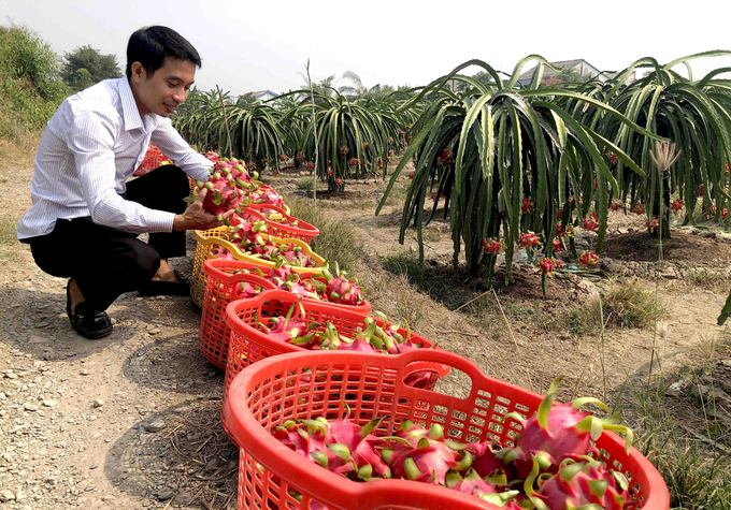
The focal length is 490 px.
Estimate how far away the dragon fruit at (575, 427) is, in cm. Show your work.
Edge pixels: (503, 449), (630, 449)
True span: about 24.1 cm
Span in pixels = 630 - 503 = 127 px
Distance = focal length * true span / span in pixels = 490 * 24.1 / 127 = 93.0 cm
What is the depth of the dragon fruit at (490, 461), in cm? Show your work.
Edge pixels: (484, 441), (509, 482)
True span: about 9.8 cm
Span in pixels = sqrt((509 - 484)^2 + (482 - 441)^2) = 48 px
Distance = focal length * true span / span in pixels = 490 * 9.8 / 48 = 100.0 cm
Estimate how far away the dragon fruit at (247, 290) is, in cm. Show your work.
Edge pixels: (236, 284), (262, 291)
True span: about 9.6 cm
Span in pixels = sqrt((262 - 236)^2 + (291 - 284)^2) = 27 px
Distance = focal length * true span / span in pixels = 490 * 9.6 / 27 = 174.2 cm
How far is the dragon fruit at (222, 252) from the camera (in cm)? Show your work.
Edge pixels: (210, 249), (234, 258)
True span: about 11.4 cm
Span in pixels = sqrt((234 - 210)^2 + (258 - 249)^2) = 26 px
Distance = focal length * true span / span in pixels = 490 * 11.4 / 26 = 214.8 cm
